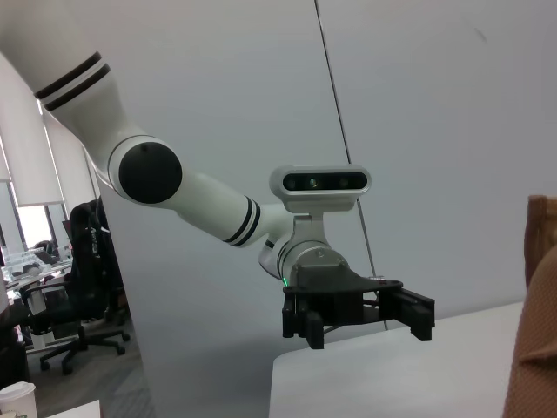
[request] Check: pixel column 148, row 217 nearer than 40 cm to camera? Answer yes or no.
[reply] no
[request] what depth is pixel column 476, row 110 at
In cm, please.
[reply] 80.1
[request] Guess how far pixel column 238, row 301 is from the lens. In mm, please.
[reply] 802
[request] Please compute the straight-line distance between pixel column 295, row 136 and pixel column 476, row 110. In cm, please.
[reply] 27.6
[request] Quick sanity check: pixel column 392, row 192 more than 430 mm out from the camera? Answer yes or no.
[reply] yes
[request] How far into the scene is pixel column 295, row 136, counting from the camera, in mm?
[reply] 784
